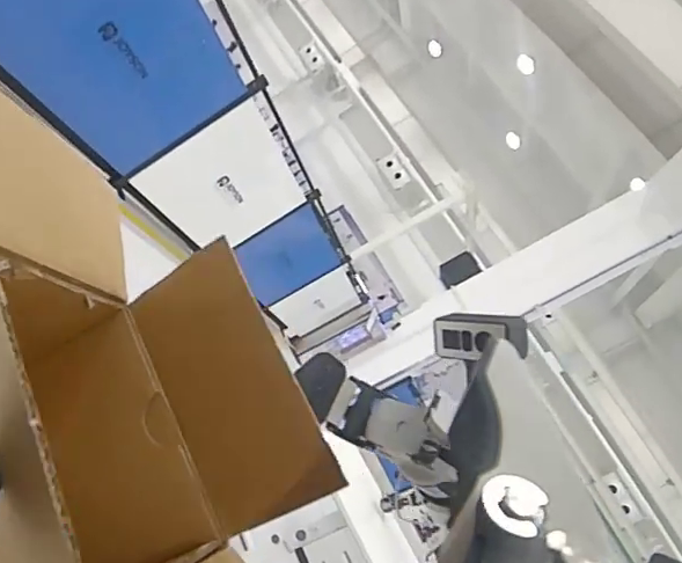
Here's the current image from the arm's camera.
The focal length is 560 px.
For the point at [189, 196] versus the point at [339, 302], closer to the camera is the point at [189, 196].
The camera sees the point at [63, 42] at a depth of 2.4 m.
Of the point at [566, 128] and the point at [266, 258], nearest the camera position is the point at [266, 258].
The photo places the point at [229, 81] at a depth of 3.1 m.
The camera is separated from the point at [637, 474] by 8.3 m.
